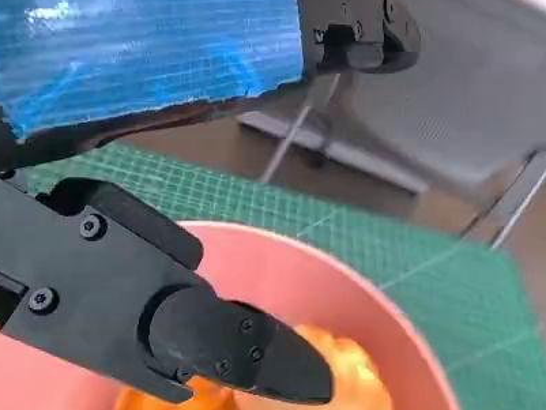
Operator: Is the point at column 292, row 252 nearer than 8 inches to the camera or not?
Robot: no
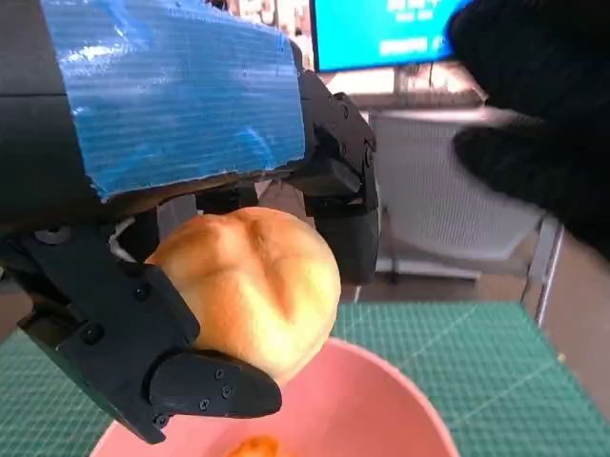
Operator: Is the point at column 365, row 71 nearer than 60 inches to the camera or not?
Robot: yes
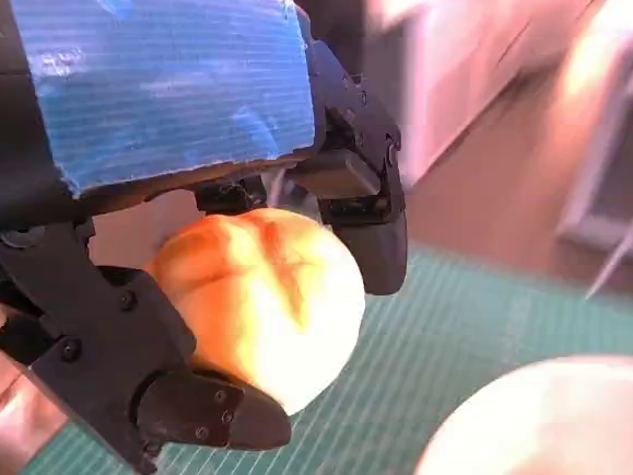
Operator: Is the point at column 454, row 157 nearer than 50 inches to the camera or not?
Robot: no
